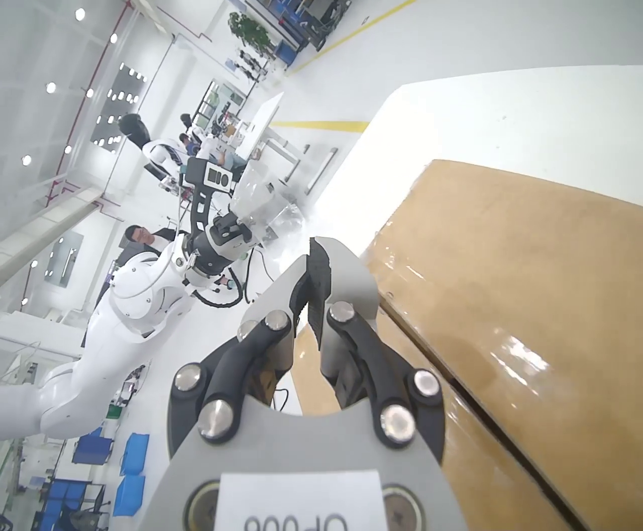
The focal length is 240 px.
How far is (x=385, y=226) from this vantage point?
21.2 cm

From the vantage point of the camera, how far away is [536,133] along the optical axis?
0.947 ft

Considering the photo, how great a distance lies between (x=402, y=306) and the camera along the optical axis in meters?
0.167

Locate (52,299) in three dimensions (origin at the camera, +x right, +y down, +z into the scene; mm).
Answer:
(-6353, 1094, 5380)

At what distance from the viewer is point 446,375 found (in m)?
0.133

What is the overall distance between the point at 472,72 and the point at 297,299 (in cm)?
172.5

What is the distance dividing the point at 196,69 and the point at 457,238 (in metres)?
7.810

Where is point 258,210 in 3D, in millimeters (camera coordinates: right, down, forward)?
(-56, -43, 238)

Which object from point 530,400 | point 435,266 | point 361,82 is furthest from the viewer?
point 361,82

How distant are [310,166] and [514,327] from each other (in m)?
2.355

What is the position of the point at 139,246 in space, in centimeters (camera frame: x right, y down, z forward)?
(-171.5, -8.6, 230.6)

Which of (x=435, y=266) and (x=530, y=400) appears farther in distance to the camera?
(x=435, y=266)

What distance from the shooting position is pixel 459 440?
11.4 cm

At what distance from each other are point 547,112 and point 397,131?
289 millimetres

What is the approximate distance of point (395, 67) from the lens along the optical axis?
1.853 meters

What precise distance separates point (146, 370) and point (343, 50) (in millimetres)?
6453

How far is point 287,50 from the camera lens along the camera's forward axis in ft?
15.746

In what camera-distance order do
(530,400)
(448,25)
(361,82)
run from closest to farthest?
(530,400) < (448,25) < (361,82)

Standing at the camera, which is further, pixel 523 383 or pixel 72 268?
pixel 72 268

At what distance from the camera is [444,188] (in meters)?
0.176

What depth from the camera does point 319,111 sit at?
273.8 cm

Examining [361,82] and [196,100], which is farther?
[196,100]

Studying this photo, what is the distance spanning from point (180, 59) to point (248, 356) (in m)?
7.921
